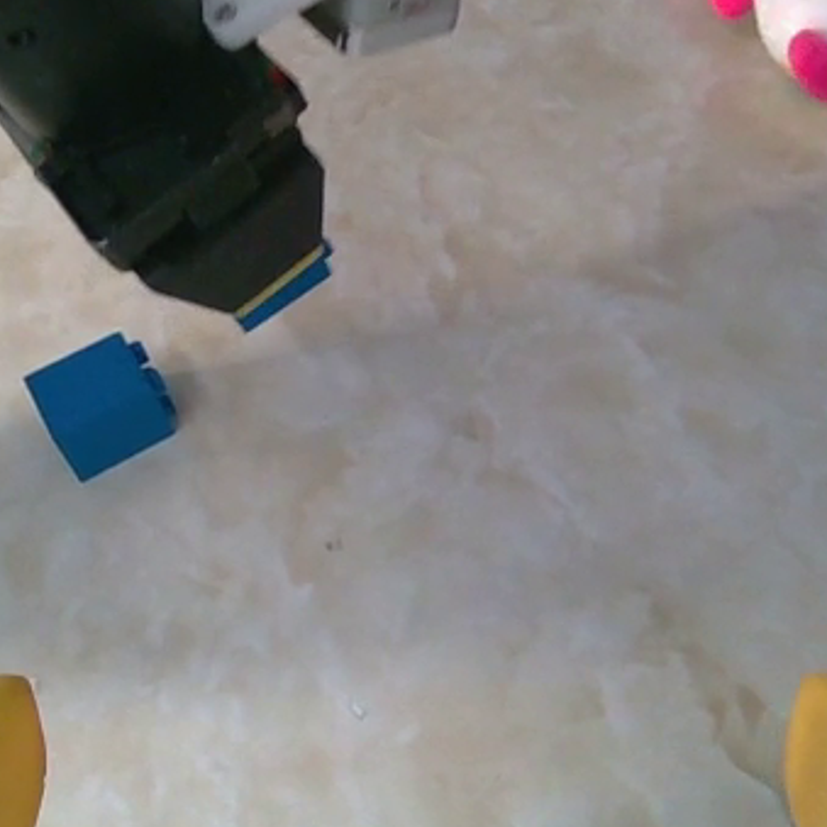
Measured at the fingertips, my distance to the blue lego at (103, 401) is 267 mm.
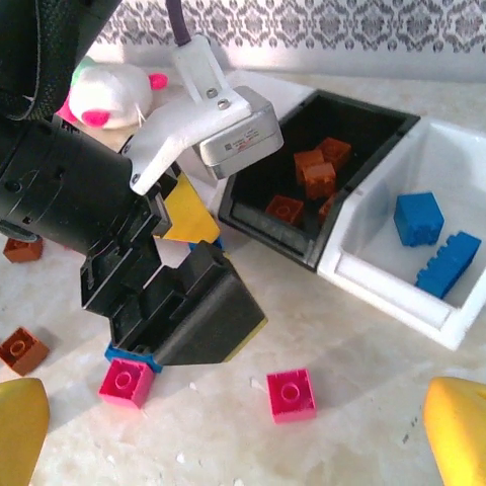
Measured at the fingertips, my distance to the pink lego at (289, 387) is 215 mm.
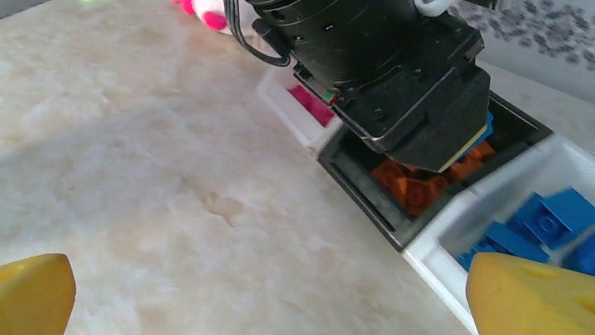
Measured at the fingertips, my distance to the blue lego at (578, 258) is 353 mm.
